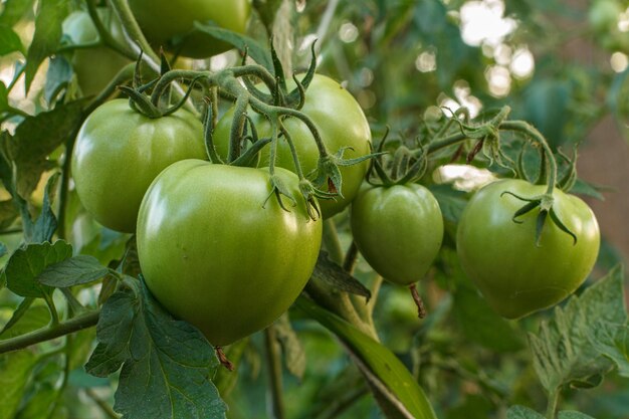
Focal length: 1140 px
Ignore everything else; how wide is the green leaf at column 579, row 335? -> 1.5 inches
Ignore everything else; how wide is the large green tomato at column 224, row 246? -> 2.9 inches
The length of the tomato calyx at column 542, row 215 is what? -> 1.5 inches
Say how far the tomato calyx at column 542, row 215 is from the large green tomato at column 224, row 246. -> 6.2 inches
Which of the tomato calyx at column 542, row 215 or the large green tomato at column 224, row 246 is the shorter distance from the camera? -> The large green tomato
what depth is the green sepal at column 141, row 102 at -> 19.5 inches
